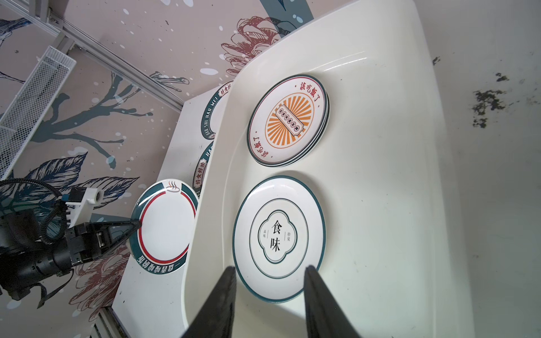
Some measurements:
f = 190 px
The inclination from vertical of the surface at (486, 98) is 90°.
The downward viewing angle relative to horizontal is 47°.
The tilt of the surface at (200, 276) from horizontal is 85°.
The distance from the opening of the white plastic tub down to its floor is 0.090 meters.
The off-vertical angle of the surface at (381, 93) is 83°.
